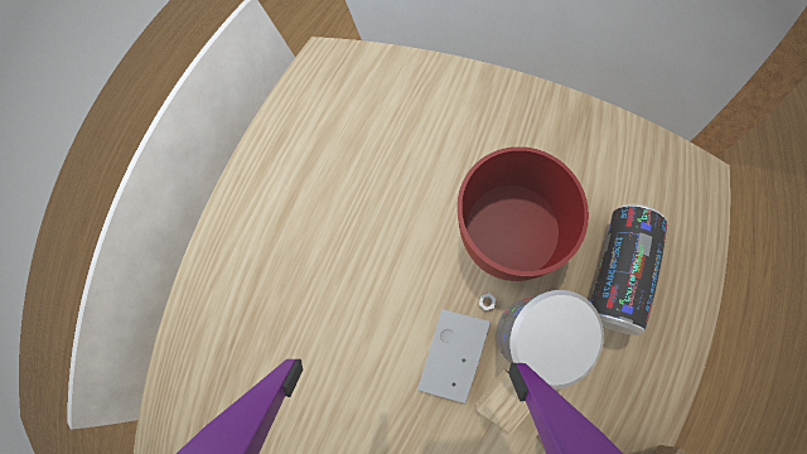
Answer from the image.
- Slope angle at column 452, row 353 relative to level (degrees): 0
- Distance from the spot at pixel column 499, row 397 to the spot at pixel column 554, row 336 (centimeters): 11
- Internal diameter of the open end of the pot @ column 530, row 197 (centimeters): 11
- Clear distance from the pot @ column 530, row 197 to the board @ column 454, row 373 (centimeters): 4
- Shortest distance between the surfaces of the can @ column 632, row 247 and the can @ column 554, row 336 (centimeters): 2
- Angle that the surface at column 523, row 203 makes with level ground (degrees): 0
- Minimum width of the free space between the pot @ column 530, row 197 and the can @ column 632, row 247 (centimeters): 4
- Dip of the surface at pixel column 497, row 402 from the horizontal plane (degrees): 0
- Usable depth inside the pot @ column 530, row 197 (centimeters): 7
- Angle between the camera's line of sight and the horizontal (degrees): 71
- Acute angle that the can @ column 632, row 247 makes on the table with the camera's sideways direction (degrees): 66
